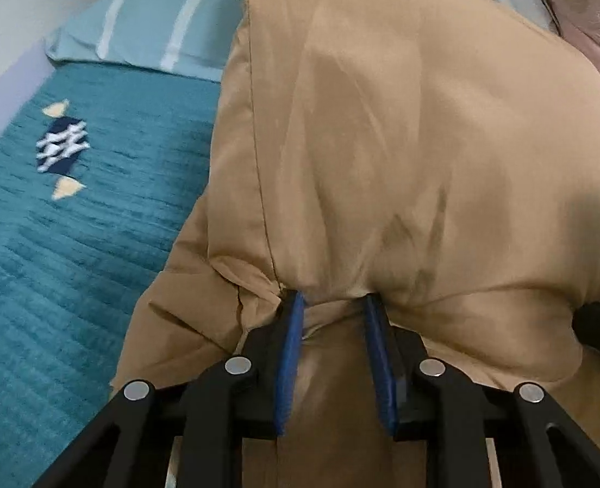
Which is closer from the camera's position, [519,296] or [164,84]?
[519,296]

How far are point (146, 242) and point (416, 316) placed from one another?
19.8 centimetres

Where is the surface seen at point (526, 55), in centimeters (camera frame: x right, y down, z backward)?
(9.5, -8.0, -10.1)

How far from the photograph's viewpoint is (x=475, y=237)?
0.343 ft

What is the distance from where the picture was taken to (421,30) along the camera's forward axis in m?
0.098

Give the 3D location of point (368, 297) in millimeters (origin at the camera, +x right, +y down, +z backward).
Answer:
(24, 19, -117)

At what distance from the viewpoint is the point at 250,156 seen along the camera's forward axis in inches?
4.31

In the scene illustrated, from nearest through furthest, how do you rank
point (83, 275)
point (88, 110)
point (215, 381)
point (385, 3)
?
point (215, 381), point (385, 3), point (83, 275), point (88, 110)

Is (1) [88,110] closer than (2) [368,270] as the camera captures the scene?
No

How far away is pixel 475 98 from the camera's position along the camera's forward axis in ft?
0.325

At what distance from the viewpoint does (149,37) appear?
31.2cm

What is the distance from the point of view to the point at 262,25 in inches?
4.00

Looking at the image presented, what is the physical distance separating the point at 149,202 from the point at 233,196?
0.172 m

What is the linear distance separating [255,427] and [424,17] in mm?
141

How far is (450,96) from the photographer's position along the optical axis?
0.099 metres

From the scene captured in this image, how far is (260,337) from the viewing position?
0.312ft

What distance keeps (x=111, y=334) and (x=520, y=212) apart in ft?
0.800

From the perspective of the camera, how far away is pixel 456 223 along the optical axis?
0.104 m

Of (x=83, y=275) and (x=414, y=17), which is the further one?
(x=83, y=275)

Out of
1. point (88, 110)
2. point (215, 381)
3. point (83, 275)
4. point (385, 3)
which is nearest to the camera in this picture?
point (215, 381)

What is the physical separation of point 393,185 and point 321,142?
0.028m

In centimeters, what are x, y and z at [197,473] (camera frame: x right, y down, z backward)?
(-2.0, 4.2, -4.9)

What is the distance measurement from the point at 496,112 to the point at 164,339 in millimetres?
142
